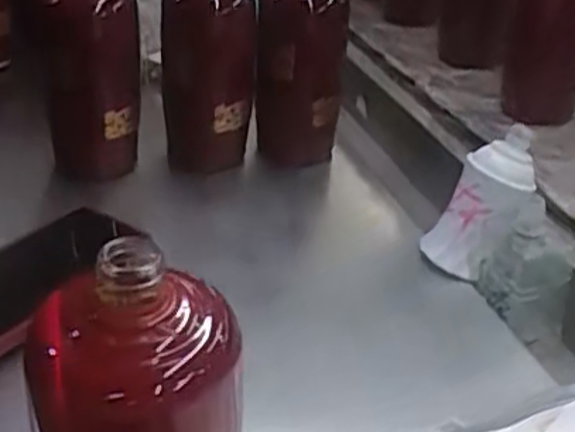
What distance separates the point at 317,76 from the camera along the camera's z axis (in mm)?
742

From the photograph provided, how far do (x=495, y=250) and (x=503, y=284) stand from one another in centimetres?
3.4

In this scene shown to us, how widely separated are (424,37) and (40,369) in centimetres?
78.2

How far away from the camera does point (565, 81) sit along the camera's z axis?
0.81 m

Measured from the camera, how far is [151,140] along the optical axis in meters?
0.78

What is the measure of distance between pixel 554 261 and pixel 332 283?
0.589ft

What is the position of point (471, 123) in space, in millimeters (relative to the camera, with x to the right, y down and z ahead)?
(181, -91, 800)

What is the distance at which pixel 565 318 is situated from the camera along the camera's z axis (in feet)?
1.95

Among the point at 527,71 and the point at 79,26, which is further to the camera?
the point at 527,71

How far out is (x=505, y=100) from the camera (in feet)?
2.72

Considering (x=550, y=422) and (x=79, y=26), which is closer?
(x=550, y=422)

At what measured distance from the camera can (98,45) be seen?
0.77 meters

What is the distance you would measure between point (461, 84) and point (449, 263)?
339 millimetres

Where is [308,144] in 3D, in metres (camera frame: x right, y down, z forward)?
(0.020, -0.068, 0.774)

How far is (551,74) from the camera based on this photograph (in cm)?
79.8

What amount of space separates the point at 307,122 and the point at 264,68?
0.06 meters

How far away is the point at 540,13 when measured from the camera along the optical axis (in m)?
0.79

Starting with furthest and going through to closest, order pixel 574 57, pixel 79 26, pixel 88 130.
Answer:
pixel 88 130
pixel 574 57
pixel 79 26

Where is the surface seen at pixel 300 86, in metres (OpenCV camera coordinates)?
(0.012, -0.118, 0.737)

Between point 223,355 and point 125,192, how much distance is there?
0.44m

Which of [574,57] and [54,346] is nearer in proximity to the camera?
[54,346]

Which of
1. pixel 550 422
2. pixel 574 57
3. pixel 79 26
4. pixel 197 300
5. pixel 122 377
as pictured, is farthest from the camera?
pixel 574 57

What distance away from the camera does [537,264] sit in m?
0.57
